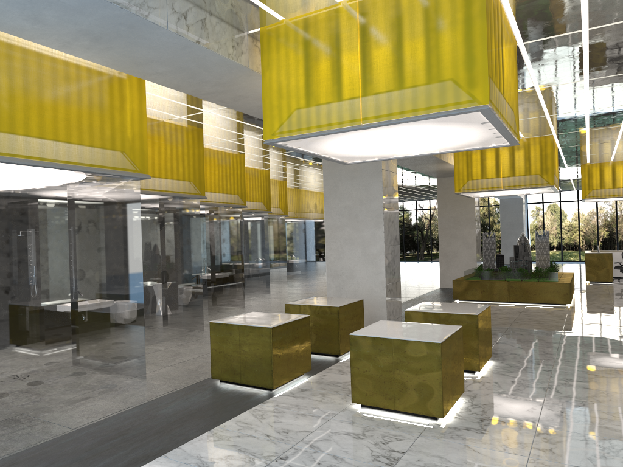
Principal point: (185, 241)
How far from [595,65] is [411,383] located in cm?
800

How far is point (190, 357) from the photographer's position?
38.4 ft

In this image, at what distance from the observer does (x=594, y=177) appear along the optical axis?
25533mm

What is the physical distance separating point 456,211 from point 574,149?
5.27 m

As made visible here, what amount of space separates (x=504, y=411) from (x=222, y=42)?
22.4 ft

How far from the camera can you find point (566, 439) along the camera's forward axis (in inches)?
258

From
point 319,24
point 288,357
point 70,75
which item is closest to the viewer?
point 319,24

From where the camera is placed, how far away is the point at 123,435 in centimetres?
713

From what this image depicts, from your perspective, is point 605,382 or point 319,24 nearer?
point 319,24

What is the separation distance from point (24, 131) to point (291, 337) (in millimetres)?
5685

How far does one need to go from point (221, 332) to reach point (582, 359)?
756 cm

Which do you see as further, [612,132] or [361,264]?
[612,132]

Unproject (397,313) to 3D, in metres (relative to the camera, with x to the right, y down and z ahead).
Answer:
(5.82, 1.98, 14.25)

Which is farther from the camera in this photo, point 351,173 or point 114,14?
point 351,173

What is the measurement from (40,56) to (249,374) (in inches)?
246

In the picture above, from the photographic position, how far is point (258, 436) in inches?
273

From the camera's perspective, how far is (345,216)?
46.3 ft

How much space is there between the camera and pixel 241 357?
30.0 ft

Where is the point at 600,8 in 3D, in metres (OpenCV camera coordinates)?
(6.12, -3.44, 7.65)

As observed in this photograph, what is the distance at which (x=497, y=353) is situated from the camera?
1129cm

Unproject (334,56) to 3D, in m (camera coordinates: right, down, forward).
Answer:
(2.13, -2.62, 7.36)

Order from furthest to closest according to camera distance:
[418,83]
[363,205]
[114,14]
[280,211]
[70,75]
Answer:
1. [280,211]
2. [363,205]
3. [70,75]
4. [418,83]
5. [114,14]

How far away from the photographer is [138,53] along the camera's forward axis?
7.47 meters
